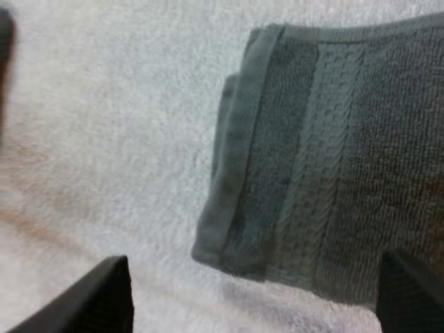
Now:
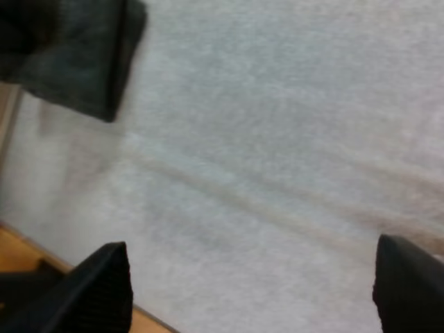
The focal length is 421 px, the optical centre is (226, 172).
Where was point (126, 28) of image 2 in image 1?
out of view
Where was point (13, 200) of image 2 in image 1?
out of view
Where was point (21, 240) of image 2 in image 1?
out of view
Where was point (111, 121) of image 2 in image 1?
out of view
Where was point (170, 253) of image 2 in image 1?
out of view
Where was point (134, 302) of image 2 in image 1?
out of view
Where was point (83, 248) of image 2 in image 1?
out of view
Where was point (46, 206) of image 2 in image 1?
out of view
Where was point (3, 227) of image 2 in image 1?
out of view
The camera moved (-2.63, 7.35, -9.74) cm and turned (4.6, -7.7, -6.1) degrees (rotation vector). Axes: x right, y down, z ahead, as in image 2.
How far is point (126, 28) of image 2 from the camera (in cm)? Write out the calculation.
Match in image 1: out of view, so can't triangulate
Estimated depth ≈ 49.9 cm
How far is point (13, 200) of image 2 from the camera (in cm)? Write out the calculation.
Match in image 1: out of view, so can't triangulate
Estimated depth ≈ 59.7 cm
